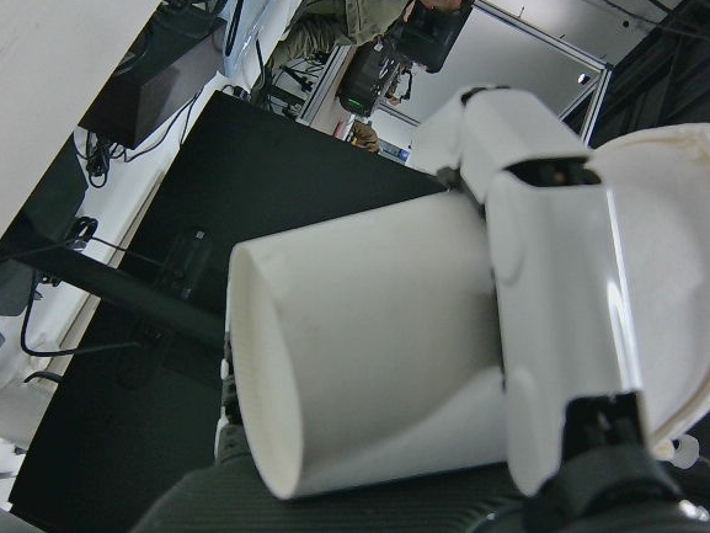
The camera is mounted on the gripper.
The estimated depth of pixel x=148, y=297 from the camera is 554 millimetres.
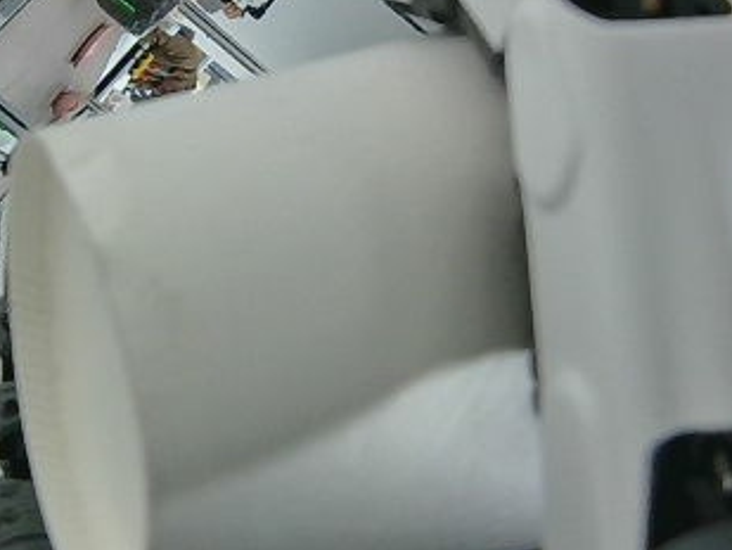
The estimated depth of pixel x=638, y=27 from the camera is 88 millimetres.
